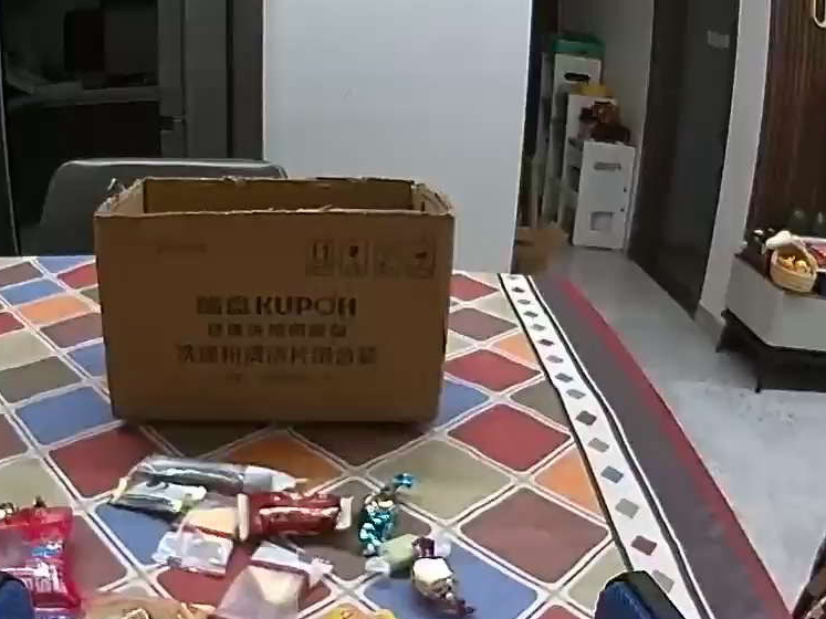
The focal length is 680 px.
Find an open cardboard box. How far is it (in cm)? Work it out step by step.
Position in the image: (271, 318)
Edges: (100, 298), (448, 302)
Size in the image = sqrt((448 - 100)**2 + (302 - 298)**2) = 348 px
Actual size ~ 22.8 cm
Distance = focal length * actual size / size in the image = 680 * 22.8 / 348 = 44.6 cm
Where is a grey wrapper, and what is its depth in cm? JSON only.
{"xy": [165, 470], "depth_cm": 40.9}
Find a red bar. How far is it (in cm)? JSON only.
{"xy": [293, 514], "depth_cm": 37.0}
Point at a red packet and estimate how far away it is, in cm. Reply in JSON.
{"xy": [28, 551], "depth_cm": 32.6}
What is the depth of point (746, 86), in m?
2.066
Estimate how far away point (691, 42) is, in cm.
259.8
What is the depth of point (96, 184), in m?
0.913
